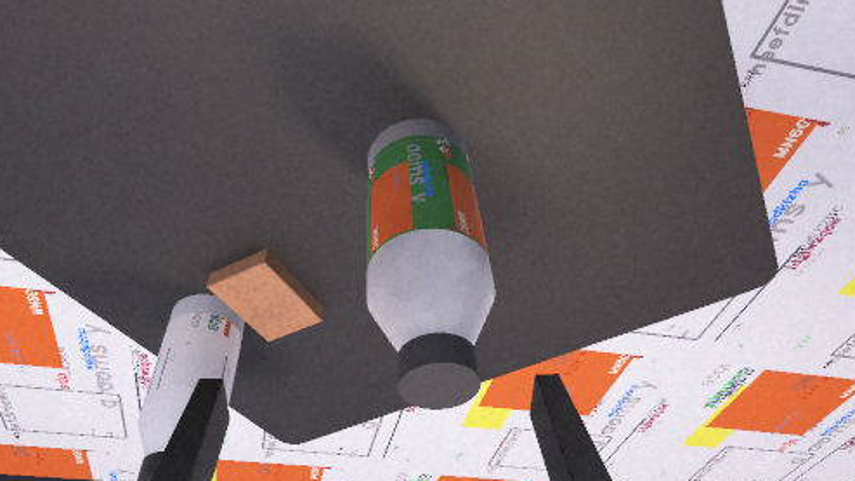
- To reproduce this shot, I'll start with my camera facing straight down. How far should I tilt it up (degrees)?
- 43°.
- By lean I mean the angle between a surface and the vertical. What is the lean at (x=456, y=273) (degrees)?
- 26°.
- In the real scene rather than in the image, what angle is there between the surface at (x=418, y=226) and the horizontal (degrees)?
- 90°.
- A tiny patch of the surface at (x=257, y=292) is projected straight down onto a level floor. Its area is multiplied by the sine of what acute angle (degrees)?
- 90°.
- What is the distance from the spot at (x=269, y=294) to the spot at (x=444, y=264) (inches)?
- 6.7 inches.
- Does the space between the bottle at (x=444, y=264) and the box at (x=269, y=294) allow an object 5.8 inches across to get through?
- No.
